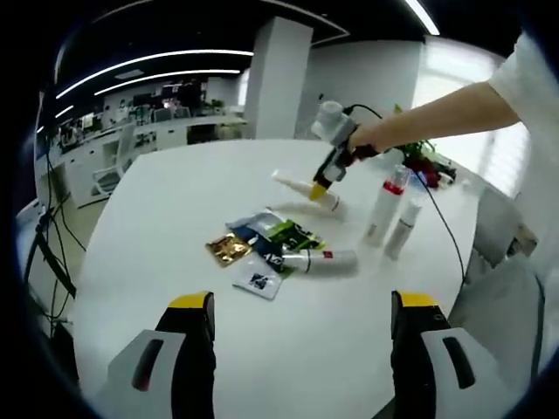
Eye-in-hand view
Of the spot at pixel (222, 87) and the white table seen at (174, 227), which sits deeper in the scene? spot at pixel (222, 87)
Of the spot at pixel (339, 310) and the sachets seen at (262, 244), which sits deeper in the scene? sachets seen at (262, 244)
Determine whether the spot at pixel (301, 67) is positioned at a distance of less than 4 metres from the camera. Yes.
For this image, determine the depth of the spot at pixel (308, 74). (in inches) 111.6
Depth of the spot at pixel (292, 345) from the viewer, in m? 0.178
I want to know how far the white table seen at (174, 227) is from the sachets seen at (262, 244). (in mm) 188
